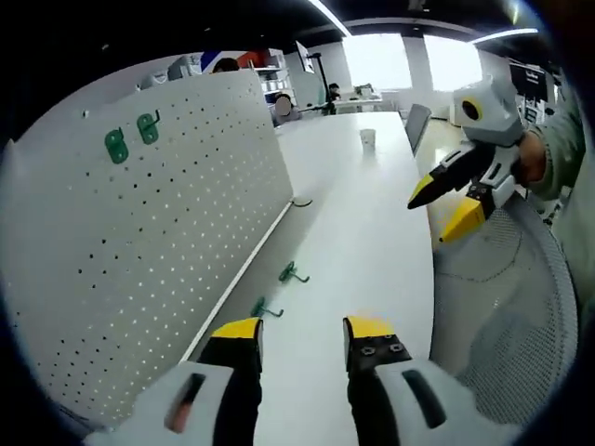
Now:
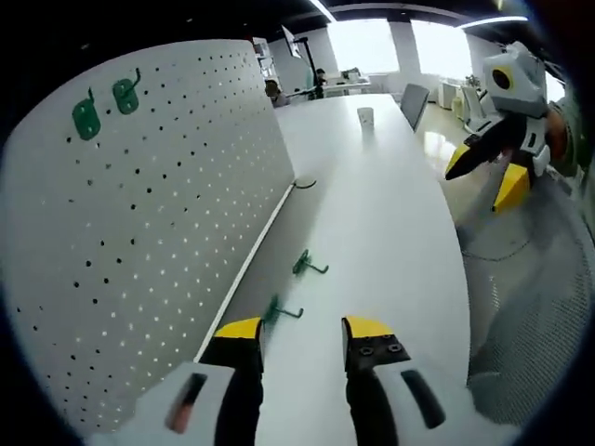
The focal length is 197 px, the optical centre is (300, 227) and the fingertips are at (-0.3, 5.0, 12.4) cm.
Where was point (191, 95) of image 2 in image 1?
[202, 124]
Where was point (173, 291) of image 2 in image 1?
[170, 297]
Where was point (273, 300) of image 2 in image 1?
[258, 302]
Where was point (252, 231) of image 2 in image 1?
[249, 243]
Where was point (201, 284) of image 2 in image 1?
[194, 293]
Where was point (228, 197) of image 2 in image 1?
[229, 212]
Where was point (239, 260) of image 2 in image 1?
[234, 268]
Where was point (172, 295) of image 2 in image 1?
[169, 301]
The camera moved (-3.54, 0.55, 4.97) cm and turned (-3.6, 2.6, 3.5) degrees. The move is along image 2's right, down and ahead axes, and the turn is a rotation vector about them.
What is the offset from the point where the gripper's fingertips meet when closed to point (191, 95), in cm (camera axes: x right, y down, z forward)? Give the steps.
In image 1: (202, 124)
Lens distortion: too large to triangulate
Estimated depth ≈ 18.5 cm
Right of the camera ≈ -14.2 cm
Down from the camera ≈ -17.2 cm
Offset = (right, down, depth) − fingertips = (-14.2, -17.2, 18.5) − (-0.3, 5.0, 12.4) = (-13.9, -22.2, 6.1) cm
Between the fingers? no
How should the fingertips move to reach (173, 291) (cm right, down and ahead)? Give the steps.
In image 1: (170, 297)
Lens distortion: too large to triangulate
Estimated depth ≈ 19.1 cm
Right of the camera ≈ -15.2 cm
Down from the camera ≈ 7.7 cm
Offset = (right, down, depth) − fingertips = (-15.2, 7.7, 19.1) − (-0.3, 5.0, 12.4) = (-14.9, 2.7, 6.7) cm
Between the fingers? no
